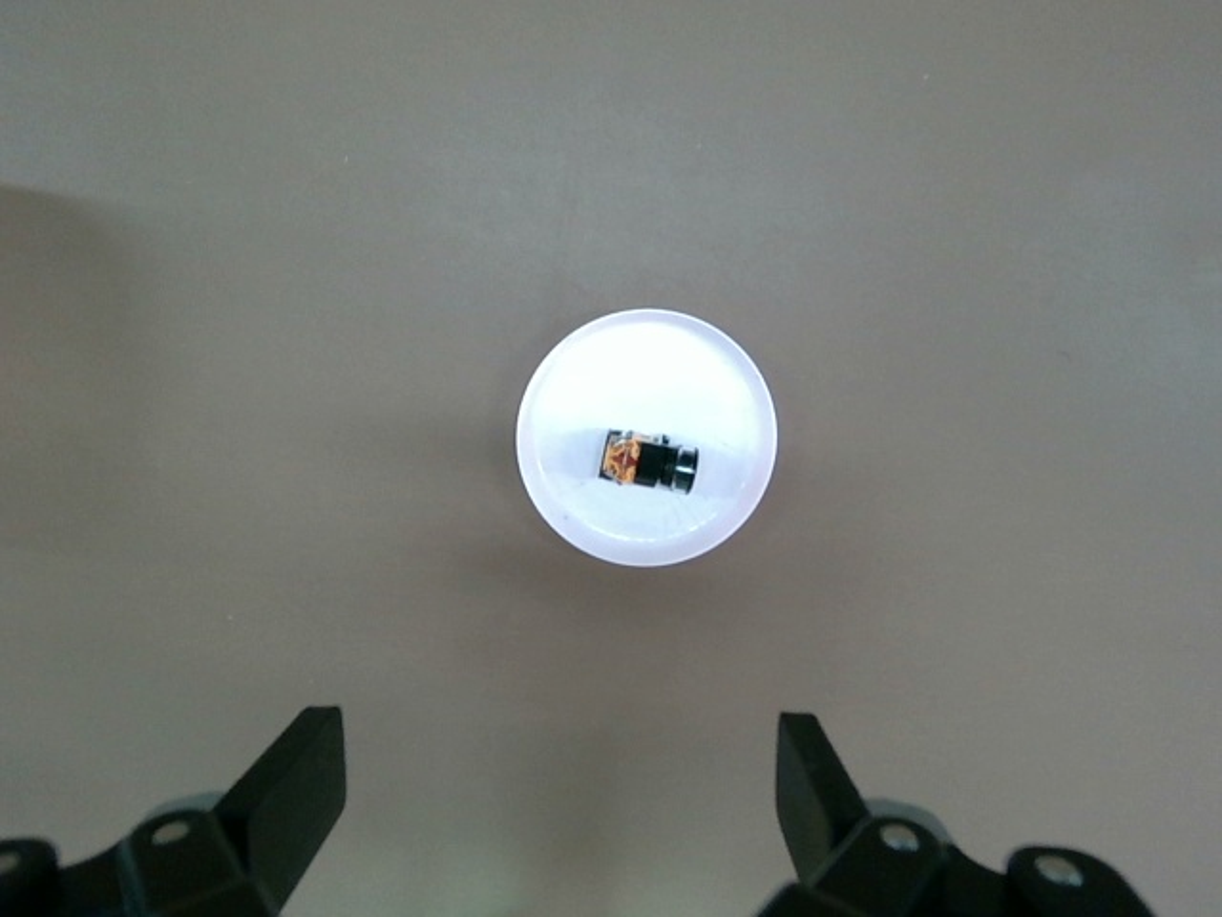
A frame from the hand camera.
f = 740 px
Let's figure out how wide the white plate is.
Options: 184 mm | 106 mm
184 mm
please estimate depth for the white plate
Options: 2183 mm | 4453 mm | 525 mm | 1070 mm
525 mm
